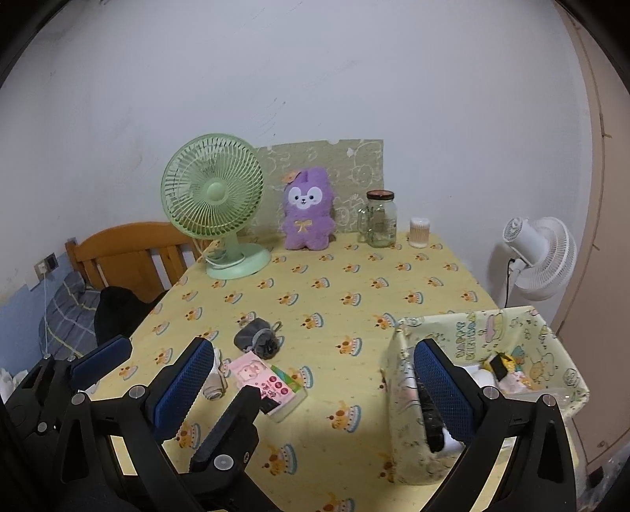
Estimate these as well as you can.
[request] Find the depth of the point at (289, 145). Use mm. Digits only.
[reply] 612
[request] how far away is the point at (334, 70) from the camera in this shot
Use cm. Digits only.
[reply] 49.3
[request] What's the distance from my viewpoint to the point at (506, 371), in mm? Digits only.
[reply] 189
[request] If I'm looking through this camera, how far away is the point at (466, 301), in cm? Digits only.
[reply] 38.4
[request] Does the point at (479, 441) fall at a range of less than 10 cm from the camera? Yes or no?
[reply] Yes.
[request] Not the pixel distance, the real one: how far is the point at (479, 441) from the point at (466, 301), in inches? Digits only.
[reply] 16.4
